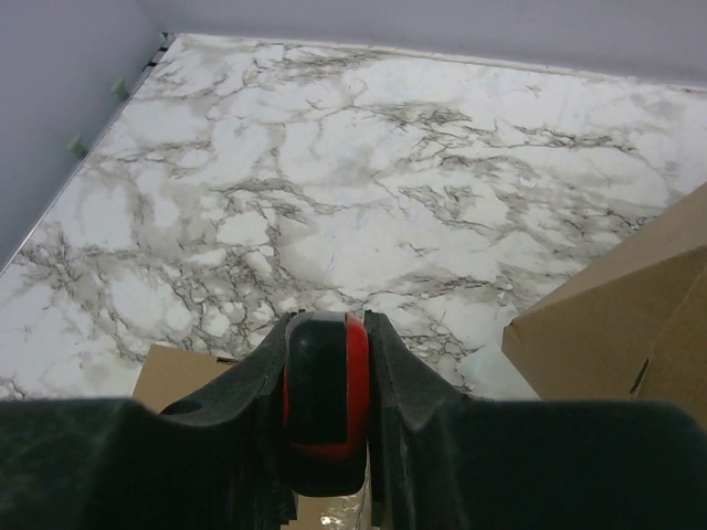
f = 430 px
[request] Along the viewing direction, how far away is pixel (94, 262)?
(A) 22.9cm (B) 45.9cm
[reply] B
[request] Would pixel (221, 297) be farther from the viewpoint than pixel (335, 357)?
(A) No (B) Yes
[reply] B
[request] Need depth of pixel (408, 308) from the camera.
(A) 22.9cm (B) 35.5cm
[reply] B
